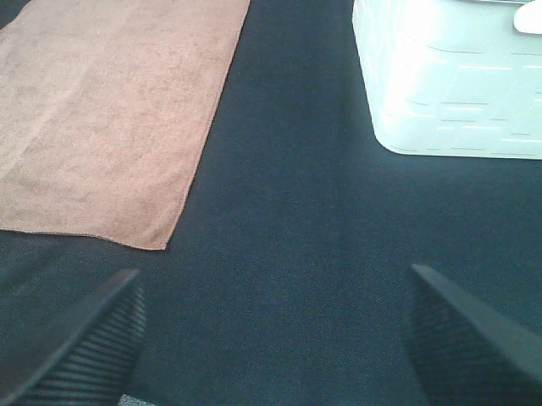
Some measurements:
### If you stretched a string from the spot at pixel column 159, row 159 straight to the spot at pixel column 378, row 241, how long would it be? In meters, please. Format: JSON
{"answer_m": 0.247}

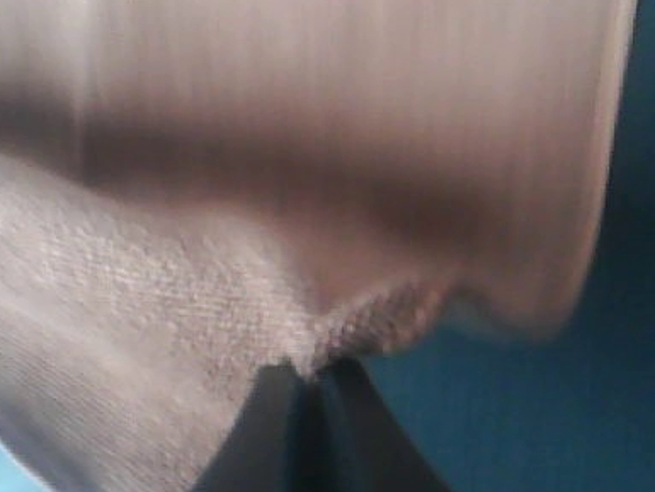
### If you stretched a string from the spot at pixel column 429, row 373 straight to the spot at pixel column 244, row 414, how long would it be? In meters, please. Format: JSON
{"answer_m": 0.136}

